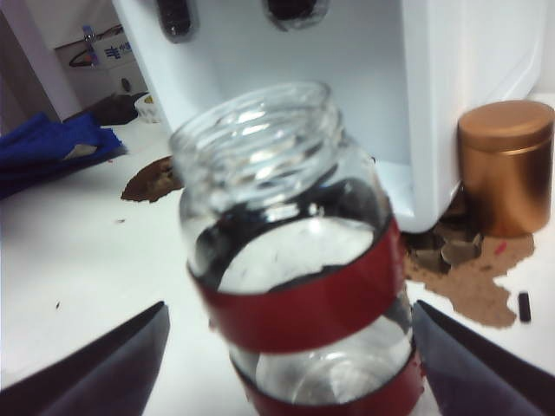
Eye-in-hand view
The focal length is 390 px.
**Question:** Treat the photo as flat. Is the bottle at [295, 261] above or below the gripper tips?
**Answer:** In the photo, the bottle at [295, 261] is above the gripper tips.

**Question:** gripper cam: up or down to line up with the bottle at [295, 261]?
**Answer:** Up, as the camera sees it.

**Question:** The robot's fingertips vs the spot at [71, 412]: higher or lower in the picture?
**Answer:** In the picture, the robot's fingertips appear higher than the spot at [71, 412].

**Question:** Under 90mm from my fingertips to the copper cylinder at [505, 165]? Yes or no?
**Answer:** No.

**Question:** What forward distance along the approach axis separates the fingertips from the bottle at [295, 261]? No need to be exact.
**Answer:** Something like 10mm.

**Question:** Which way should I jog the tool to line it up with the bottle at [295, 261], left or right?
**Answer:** The answer is right.

